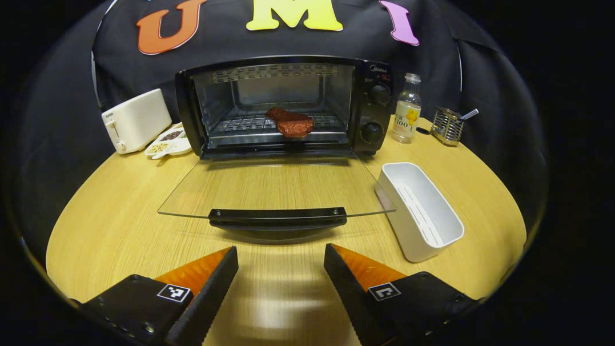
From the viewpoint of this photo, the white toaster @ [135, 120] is 29 cm away.
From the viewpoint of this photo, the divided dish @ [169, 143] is 34 cm away.
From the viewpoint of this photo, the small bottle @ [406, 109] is 34 cm away.
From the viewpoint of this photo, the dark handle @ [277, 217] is 16 cm away.
